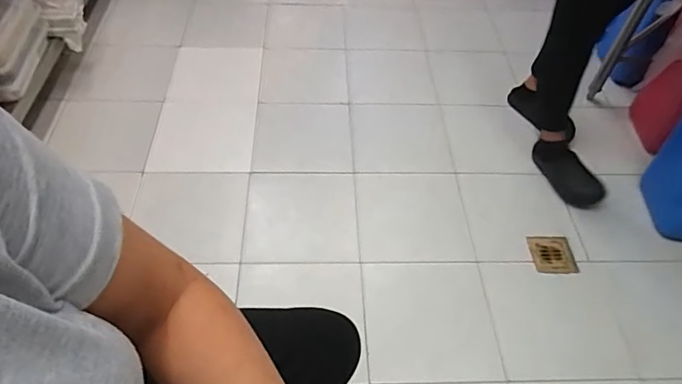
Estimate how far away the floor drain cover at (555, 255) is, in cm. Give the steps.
Endpoints: (526, 237), (578, 272)
True size: about 16.9 cm
Size in the image = sqrt((578 - 526)^2 + (272 - 237)^2) = 63 px
Focal length: about 480 px
Distance = focal length * true size / size in the image = 480 * 16.9 / 63 = 128.8 cm
